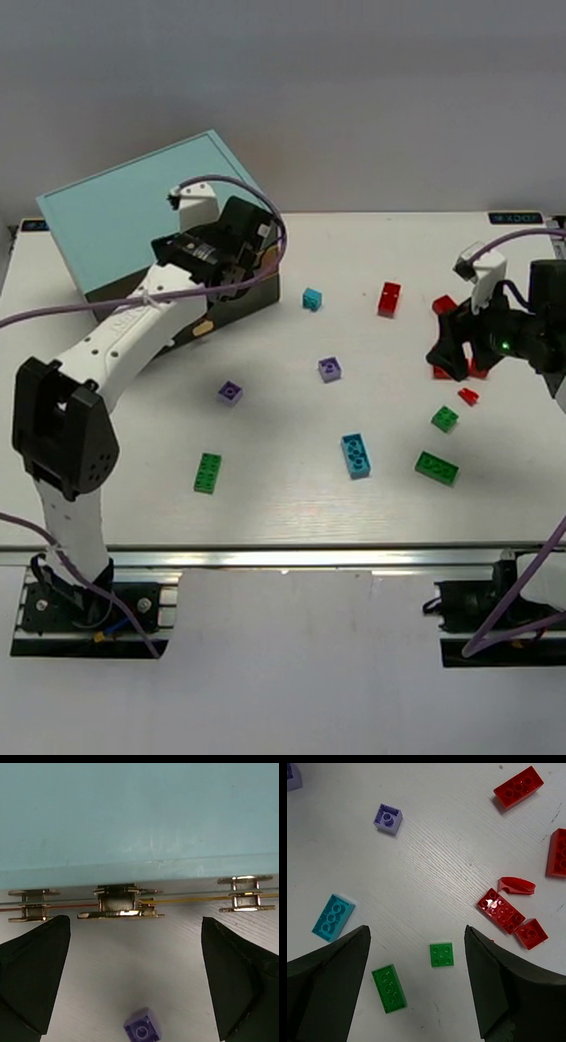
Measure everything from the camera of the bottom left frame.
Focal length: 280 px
Straight-line distance, gripper fingertips to the drawers located at (149, 805)?
=> Right now, the drawers located at (149, 805) is 6.7 centimeters from the gripper tips.
The purple brick located at (141, 1029), left or right of the fingertips, and how much?
=> Laterally, the purple brick located at (141, 1029) lies away from the gripper tips by 0.2 centimeters to the right.
